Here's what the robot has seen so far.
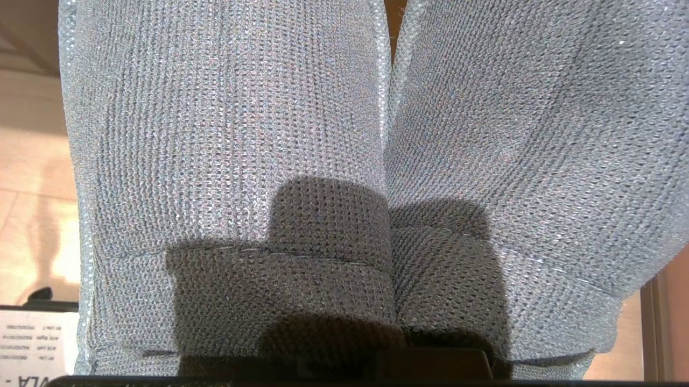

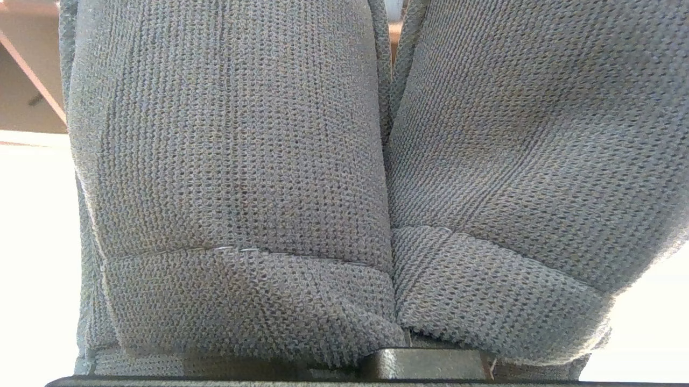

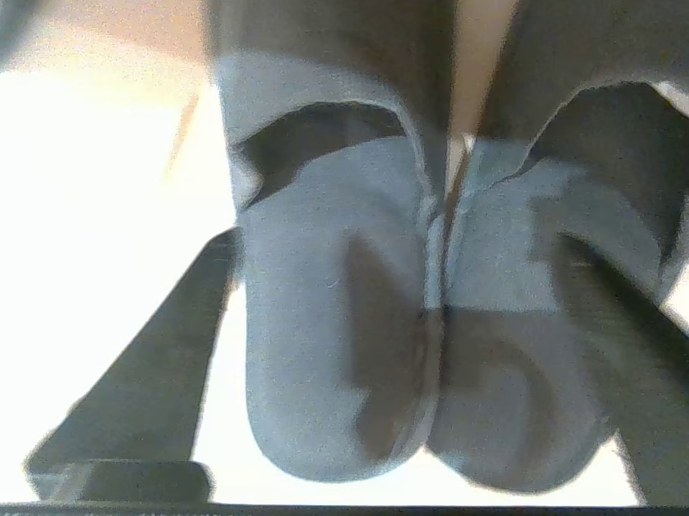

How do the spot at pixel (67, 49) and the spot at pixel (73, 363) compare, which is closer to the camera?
the spot at pixel (67, 49)

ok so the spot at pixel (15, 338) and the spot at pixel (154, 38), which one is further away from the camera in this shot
the spot at pixel (15, 338)

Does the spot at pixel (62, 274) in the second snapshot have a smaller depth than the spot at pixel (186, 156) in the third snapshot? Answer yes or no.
no

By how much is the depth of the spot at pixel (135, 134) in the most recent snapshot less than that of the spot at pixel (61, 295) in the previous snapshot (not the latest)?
48.3 cm

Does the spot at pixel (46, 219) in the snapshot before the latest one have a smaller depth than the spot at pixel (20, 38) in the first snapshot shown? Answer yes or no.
no

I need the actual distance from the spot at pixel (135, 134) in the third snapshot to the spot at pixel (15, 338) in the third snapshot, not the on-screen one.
about 18.8 cm

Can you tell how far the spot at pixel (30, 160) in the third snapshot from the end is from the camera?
about 66.6 cm

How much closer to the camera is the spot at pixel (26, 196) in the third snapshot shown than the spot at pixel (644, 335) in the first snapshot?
29.3 cm

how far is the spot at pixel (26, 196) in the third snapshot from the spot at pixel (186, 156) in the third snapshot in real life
about 16.6 cm

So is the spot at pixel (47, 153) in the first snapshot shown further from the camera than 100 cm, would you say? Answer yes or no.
no

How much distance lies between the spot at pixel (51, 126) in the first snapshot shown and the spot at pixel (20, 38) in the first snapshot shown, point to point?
about 15.9 cm

